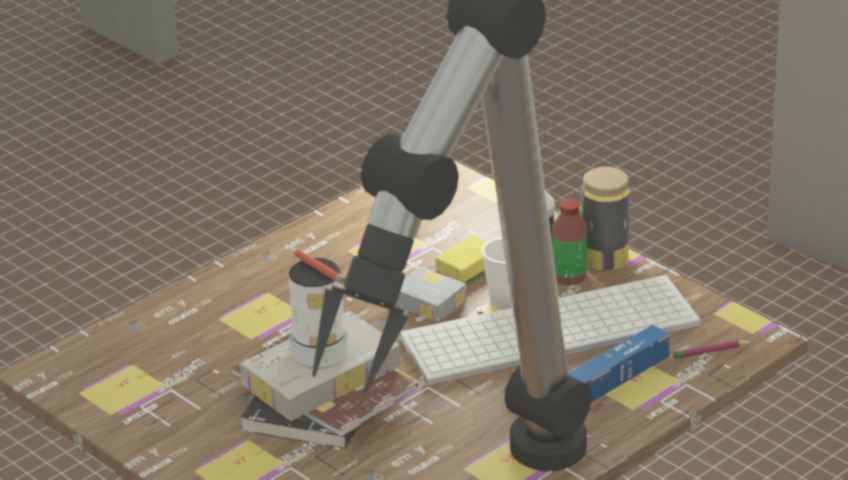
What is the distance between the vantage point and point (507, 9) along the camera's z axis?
298.7cm

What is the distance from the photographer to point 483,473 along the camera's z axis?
3451 millimetres

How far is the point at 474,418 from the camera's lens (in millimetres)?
3559

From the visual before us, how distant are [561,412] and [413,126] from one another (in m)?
0.558

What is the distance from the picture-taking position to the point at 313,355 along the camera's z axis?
139.03 inches

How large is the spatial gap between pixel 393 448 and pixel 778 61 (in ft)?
5.656

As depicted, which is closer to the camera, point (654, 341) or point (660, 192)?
point (654, 341)

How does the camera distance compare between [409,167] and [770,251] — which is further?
[770,251]

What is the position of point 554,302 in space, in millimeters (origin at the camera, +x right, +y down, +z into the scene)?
(174, 84, 3313)

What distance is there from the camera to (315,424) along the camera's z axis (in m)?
3.521

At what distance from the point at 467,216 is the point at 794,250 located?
1.294m

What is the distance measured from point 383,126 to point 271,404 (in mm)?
2122

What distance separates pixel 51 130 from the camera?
5.623m

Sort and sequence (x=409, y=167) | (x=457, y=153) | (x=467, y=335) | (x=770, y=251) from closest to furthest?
(x=409, y=167), (x=467, y=335), (x=770, y=251), (x=457, y=153)

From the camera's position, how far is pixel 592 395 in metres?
3.577

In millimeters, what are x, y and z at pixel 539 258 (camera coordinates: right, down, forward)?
(152, 24, 3252)

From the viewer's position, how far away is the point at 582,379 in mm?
3558
